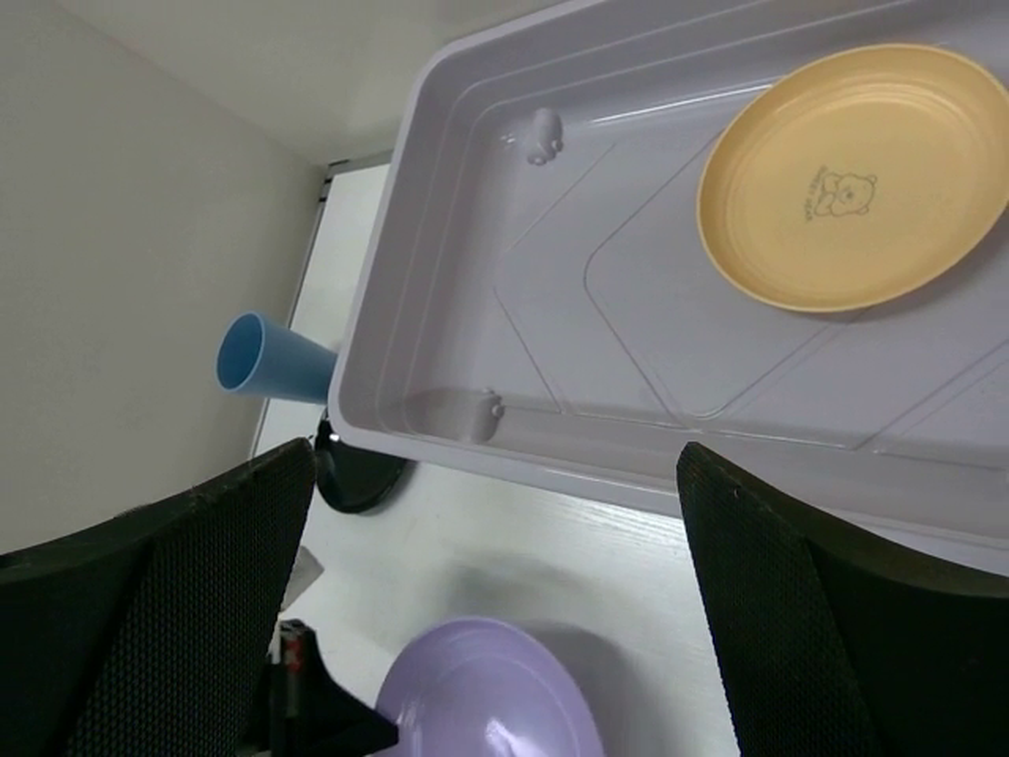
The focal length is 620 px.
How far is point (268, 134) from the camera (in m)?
0.846
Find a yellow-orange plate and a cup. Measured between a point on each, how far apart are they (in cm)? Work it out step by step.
Yellow-orange plate: at (856, 180), depth ≈ 43.3 cm
Cup: at (268, 361), depth ≈ 61.9 cm
Difference across the image ≈ 50.5 cm
Depth difference = 61.9 - 43.3 = 18.6 cm
Total distance = √(difference across the image² + depth difference²) = √(50.5² + 18.6²) = 53.8 cm
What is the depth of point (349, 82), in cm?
69.5
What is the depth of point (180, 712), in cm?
9.1
